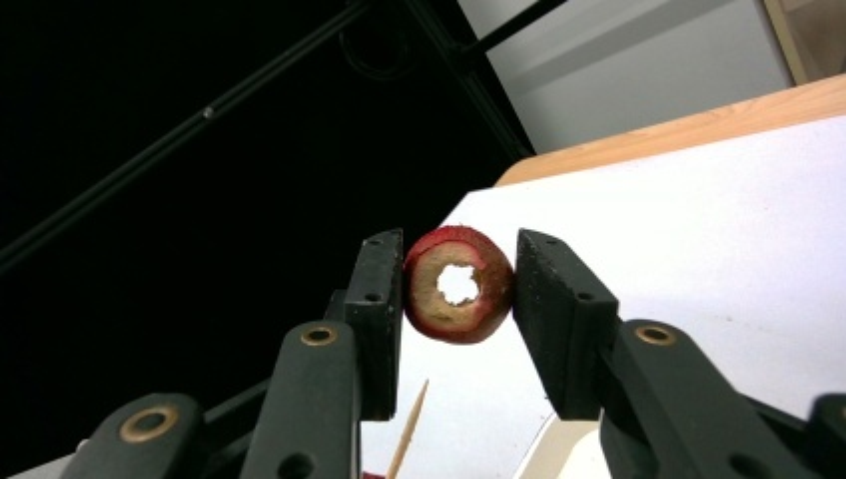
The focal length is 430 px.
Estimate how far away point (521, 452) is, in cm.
23.6
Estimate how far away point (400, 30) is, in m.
1.44
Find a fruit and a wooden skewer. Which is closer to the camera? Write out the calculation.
Fruit: at (461, 324), depth ≈ 8.8 cm
Wooden skewer: at (422, 394), depth ≈ 33.1 cm
Comparison: 8.8 < 33.1
Answer: fruit
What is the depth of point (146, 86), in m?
1.08
